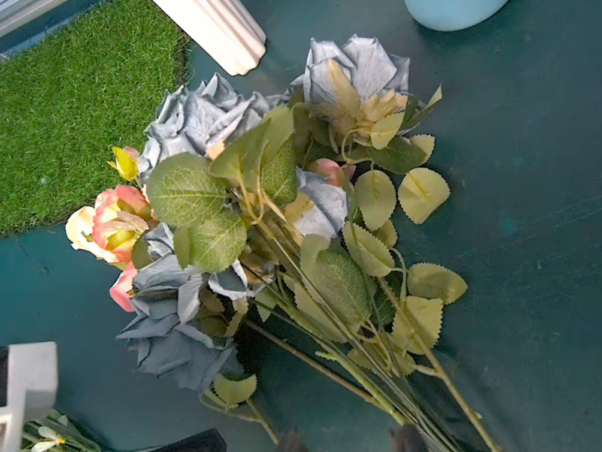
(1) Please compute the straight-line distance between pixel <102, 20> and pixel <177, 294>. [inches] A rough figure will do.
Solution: 21 inches
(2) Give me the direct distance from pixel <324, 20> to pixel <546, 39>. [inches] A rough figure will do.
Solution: 9 inches
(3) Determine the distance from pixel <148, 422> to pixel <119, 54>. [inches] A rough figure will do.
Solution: 18 inches
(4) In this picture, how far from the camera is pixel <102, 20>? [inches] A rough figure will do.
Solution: 26 inches
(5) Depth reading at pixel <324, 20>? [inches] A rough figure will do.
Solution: 17 inches
